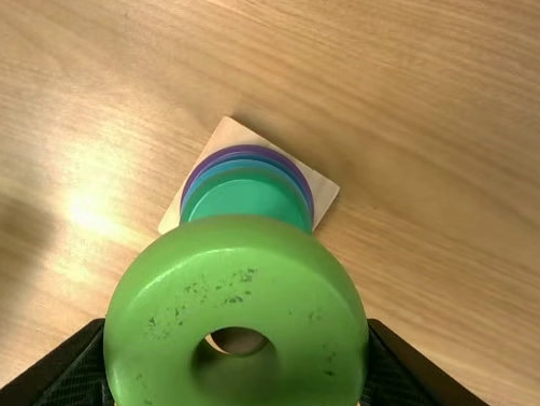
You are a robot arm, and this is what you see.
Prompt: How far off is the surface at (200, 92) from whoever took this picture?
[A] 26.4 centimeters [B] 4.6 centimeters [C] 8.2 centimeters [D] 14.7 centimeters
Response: [A]

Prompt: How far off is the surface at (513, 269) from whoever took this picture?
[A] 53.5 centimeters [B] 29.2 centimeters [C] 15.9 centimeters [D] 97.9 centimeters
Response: [B]

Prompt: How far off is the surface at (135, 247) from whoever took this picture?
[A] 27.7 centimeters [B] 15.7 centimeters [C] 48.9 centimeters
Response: [A]

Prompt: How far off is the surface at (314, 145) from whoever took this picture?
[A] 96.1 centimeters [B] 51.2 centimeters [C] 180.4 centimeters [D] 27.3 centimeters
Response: [D]

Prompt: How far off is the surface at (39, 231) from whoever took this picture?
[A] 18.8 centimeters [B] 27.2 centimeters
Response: [B]

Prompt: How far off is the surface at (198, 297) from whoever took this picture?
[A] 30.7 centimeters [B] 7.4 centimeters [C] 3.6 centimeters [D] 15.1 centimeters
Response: [B]

